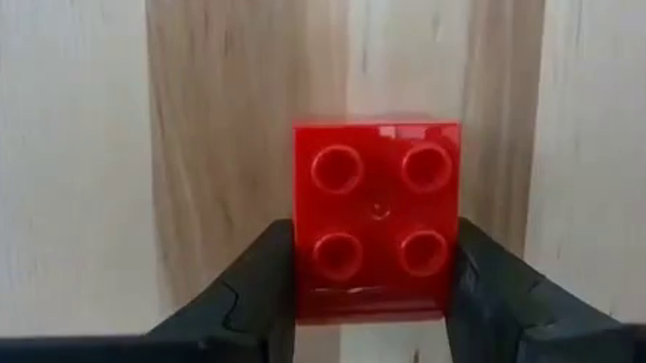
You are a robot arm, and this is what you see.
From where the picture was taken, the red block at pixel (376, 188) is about 8.9 centimetres away.
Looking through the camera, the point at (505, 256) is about 8.5 centimetres away.
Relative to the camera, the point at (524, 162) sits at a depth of 11.3 centimetres.
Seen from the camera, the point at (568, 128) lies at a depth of 11.2 centimetres.
